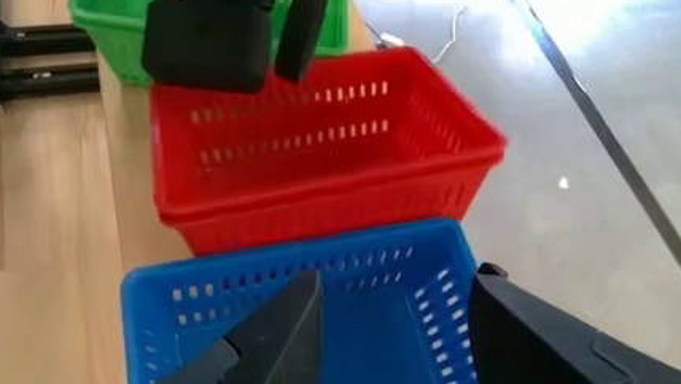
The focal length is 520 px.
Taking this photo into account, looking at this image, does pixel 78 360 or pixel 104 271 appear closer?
pixel 78 360

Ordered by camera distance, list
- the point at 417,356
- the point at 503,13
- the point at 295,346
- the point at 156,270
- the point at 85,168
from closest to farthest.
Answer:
the point at 295,346 → the point at 156,270 → the point at 417,356 → the point at 85,168 → the point at 503,13

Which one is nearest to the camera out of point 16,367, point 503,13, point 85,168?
point 16,367

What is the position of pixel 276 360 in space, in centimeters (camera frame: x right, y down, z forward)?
(-0.8, 2.2, 6.6)

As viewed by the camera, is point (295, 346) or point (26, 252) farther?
point (26, 252)

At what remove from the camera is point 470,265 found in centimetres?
23.8

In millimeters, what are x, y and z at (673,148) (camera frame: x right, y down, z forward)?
(1294, -167, 1962)

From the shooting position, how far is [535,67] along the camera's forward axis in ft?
6.755

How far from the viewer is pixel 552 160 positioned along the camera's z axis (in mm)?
1808

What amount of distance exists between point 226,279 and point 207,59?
0.116 meters

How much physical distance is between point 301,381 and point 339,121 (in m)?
0.298

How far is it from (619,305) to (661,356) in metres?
0.175

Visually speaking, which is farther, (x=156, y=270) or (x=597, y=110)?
(x=597, y=110)

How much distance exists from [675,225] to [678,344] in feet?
1.486

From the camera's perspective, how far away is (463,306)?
244mm

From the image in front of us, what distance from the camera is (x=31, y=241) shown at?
0.426m

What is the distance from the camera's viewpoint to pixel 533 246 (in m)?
1.589

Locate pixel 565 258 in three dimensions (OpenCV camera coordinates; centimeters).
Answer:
(70.2, 20.9, 158.6)

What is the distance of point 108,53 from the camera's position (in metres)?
0.320

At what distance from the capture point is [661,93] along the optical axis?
7.002 ft

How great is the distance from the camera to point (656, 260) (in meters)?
1.651

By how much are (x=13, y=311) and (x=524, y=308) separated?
424mm

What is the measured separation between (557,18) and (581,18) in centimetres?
13.0
